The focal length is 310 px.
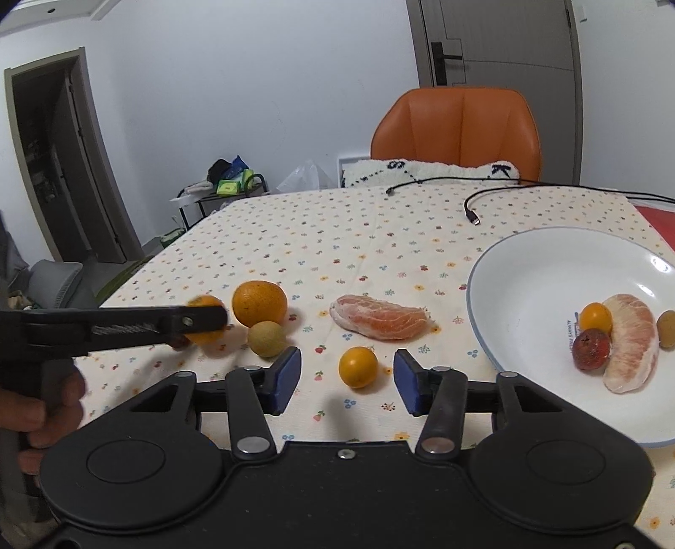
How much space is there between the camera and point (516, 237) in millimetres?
228

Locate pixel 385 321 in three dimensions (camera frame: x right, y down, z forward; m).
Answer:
(0.026, 0.028, 0.207)

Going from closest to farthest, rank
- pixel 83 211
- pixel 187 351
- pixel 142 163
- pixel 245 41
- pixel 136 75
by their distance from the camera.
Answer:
pixel 187 351 → pixel 245 41 → pixel 136 75 → pixel 142 163 → pixel 83 211

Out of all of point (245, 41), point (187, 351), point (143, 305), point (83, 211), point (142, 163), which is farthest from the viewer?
point (83, 211)

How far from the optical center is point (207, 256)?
386 millimetres

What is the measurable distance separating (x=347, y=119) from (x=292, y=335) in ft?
5.33

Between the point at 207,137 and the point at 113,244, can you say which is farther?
the point at 113,244

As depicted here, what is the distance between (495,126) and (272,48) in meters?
1.42

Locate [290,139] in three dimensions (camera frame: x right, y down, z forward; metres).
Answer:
(-0.336, -0.827, 1.719)

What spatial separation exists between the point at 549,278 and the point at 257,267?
288mm

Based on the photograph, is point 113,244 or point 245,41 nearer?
point 245,41

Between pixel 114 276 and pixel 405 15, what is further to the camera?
pixel 114 276

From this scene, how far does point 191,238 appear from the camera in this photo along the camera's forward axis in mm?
454

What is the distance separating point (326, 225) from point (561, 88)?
1.61 meters

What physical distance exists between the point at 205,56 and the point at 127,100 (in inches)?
35.17

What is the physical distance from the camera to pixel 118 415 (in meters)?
0.06

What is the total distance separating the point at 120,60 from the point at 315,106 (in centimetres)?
180.7

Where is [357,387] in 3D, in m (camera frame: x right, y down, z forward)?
(0.007, 0.066, 0.184)

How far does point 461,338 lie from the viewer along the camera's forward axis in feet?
0.67

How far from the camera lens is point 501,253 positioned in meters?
0.22

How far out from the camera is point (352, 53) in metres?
1.35

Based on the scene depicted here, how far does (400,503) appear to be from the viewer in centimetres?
4.2

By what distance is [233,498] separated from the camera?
1.62 inches
